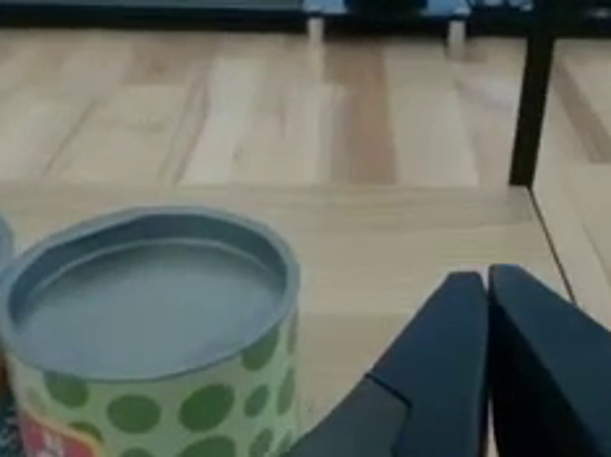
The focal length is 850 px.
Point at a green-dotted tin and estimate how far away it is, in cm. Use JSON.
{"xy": [147, 304], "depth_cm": 19.6}
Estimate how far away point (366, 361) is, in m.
0.26
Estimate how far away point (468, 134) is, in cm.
50.2
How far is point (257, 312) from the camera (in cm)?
19.3
